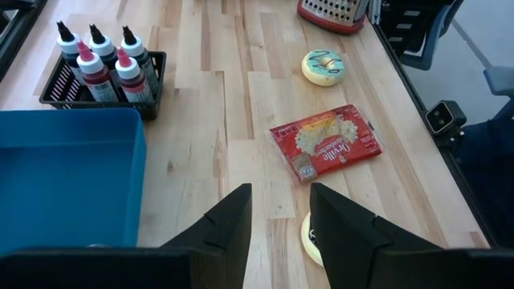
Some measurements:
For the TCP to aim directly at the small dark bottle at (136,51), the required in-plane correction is seven inches to the left and two inches up.
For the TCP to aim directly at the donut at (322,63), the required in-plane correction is four inches to the right and one inch up.
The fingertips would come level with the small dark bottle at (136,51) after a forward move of eleven inches.
